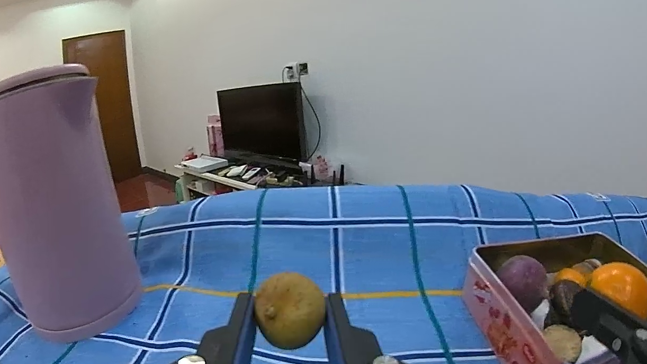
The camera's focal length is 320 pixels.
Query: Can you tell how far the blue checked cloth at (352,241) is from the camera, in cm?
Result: 31.6 cm
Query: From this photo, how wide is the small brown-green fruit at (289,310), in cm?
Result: 2.4 cm
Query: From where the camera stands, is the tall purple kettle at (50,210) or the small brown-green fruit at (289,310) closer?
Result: The small brown-green fruit
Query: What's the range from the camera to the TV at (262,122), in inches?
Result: 74.3 in
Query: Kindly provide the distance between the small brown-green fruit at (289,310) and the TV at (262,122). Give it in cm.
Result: 189.8 cm
